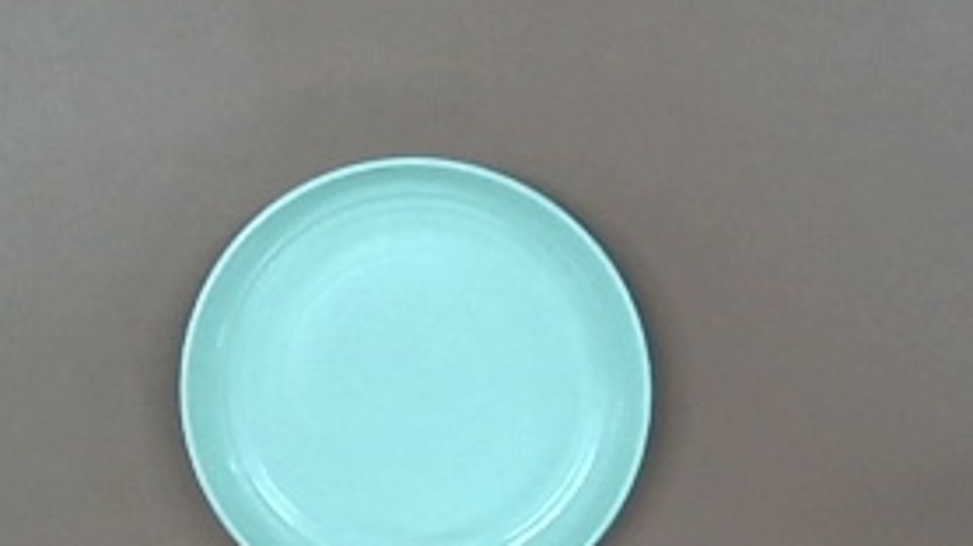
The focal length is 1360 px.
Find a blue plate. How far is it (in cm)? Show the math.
Position in the image: (418, 386)
Opposite edges: (183, 392), (649, 392)
Apparent size = 649 − 183 = 466 px
Physical size ≈ 19.8 cm
Distance = focal length × physical size / apparent size = 1360 × 19.8 / 466 = 57.8 cm
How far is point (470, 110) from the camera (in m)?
0.577
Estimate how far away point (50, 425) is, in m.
0.605
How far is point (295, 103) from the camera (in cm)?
57.8
